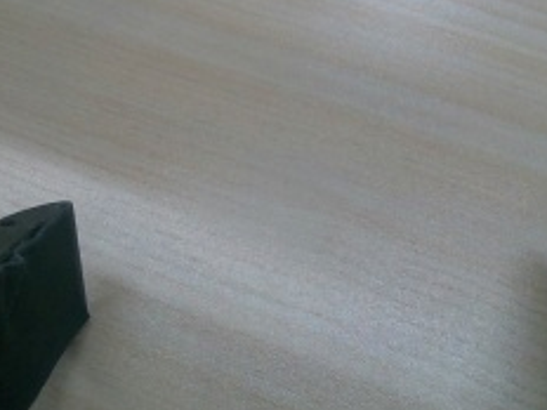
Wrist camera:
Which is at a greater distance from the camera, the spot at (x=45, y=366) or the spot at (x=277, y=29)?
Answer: The spot at (x=277, y=29).
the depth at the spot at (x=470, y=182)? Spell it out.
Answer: Twelve centimetres.
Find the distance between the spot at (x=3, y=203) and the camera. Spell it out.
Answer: Twelve centimetres.
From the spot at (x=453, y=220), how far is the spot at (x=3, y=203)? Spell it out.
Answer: Ten centimetres.
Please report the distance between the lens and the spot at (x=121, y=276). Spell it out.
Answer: Eleven centimetres.
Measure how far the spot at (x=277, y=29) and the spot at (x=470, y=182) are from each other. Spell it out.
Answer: Six centimetres.
